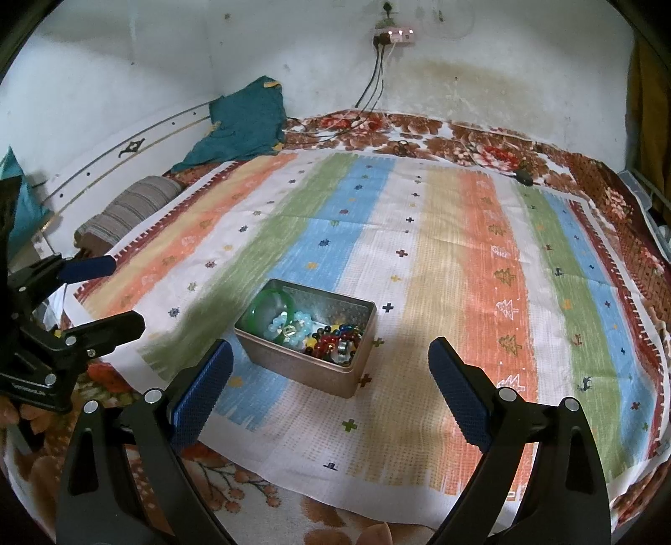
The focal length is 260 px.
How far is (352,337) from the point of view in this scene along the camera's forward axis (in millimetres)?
316

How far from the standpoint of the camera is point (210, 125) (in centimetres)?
108.6

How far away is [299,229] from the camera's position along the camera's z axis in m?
0.510

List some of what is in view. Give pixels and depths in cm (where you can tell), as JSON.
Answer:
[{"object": "small open metal tin", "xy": [306, 371], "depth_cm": 25.3}, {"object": "striped cloth", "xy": [461, 273], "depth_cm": 38.6}, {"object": "green bangle", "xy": [269, 304]}]

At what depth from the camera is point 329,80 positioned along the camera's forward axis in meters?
0.908

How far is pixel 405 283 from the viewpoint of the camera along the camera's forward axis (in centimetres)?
38.4

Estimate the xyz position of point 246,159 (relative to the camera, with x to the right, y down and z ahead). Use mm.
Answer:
(-330, -431, 860)

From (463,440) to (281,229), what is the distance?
1.560ft

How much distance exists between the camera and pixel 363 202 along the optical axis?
0.562m

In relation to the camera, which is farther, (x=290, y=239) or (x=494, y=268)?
(x=290, y=239)

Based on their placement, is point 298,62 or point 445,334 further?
point 298,62

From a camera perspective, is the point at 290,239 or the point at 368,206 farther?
the point at 368,206

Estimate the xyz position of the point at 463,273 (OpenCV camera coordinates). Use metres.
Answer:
(0.210, -0.001, 0.386)

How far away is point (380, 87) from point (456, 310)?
0.981 metres

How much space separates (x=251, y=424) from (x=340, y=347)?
5.65 inches

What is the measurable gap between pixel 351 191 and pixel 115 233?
0.681 m

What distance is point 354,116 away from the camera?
0.973m

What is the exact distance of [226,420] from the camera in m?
0.222
